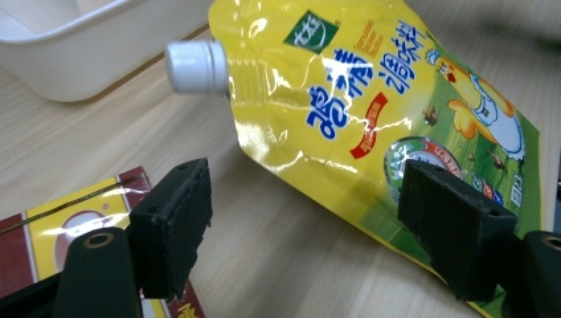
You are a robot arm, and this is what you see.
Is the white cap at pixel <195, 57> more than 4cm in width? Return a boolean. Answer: False
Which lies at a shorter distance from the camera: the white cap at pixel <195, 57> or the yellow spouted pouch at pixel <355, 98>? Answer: Of the yellow spouted pouch at pixel <355, 98> and the white cap at pixel <195, 57>, the one nearer the lens is the white cap.
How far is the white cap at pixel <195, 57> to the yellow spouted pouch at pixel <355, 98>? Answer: The segment joining the white cap at pixel <195, 57> and the yellow spouted pouch at pixel <355, 98> has a length of 7cm.
